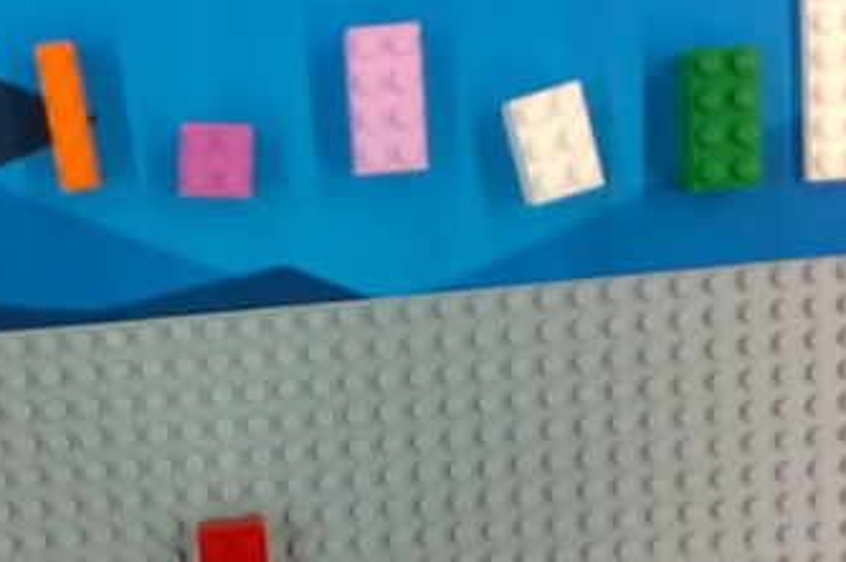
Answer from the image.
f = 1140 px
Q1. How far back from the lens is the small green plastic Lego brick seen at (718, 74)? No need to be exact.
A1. About 10 inches.

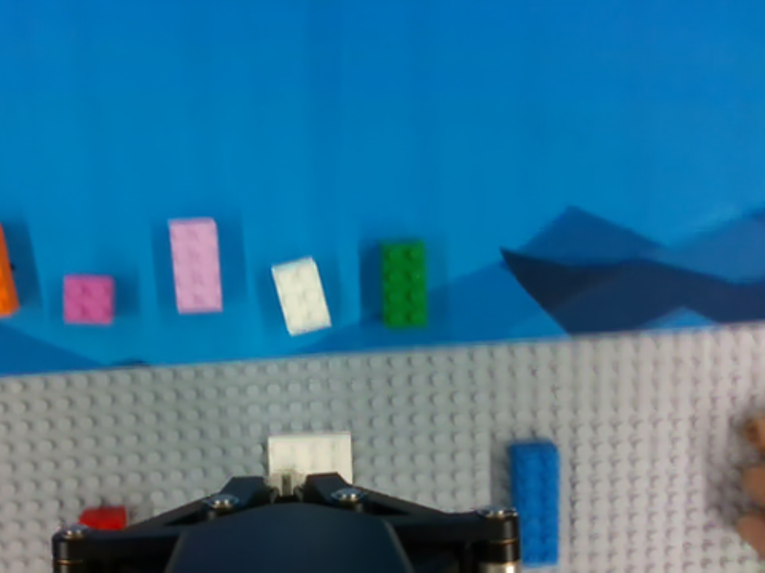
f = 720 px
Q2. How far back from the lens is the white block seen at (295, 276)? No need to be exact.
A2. About 10 inches.

